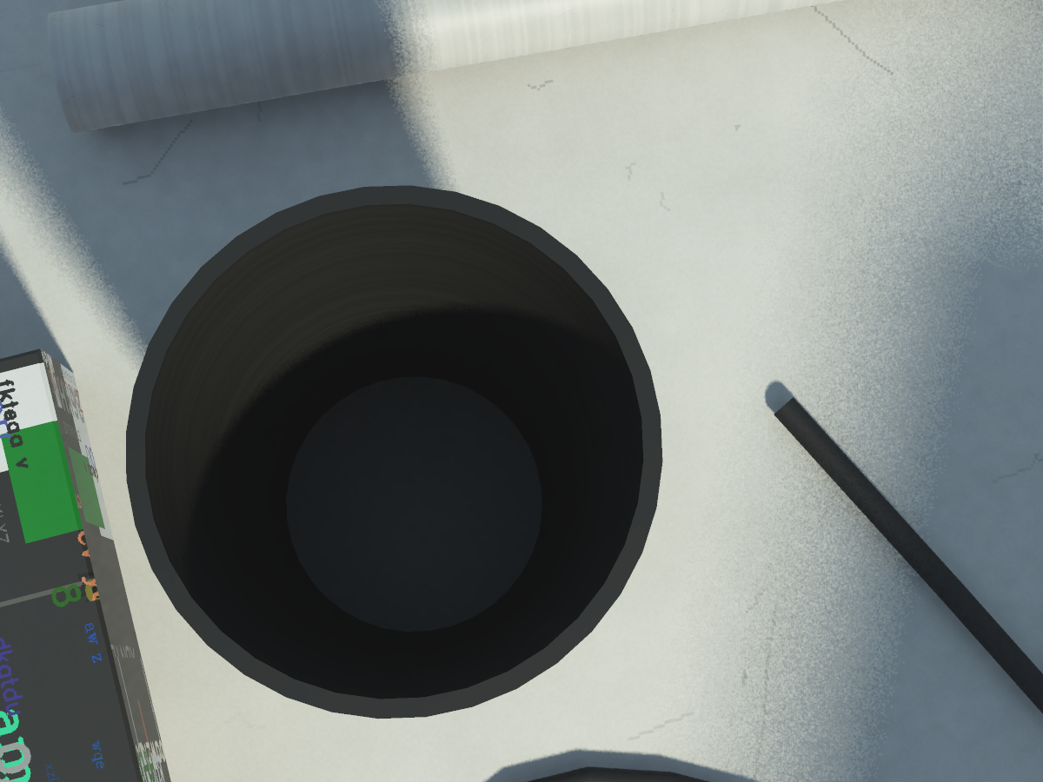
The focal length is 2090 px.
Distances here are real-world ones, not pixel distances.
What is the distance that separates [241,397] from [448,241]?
0.055m

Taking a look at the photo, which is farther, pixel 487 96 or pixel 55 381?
pixel 487 96

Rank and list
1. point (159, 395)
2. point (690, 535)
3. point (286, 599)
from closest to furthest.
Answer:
point (159, 395)
point (286, 599)
point (690, 535)

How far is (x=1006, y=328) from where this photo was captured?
1.442 ft

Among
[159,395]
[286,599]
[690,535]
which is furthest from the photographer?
[690,535]

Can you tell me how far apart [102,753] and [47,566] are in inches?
1.44

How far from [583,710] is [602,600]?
0.110 metres

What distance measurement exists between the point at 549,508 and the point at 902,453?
0.251 feet

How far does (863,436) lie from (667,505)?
1.72 inches

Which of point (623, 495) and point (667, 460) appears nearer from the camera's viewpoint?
point (623, 495)

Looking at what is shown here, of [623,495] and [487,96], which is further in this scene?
[487,96]

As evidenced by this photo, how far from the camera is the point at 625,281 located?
43.9 centimetres

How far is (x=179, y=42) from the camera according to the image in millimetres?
418

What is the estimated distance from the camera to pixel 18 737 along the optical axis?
1.276 ft

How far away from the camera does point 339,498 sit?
0.428 meters

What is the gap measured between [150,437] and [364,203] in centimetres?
5.0

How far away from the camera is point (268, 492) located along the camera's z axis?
16.15 inches

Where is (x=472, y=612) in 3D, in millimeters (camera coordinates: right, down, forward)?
(-10, 45, 425)

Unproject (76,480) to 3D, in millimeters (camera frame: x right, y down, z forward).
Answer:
(-86, 17, 402)

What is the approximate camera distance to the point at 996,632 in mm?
425

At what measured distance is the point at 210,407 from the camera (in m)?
0.358

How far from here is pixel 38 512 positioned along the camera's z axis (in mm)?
395

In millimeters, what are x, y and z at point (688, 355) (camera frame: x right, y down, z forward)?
(35, -7, 437)
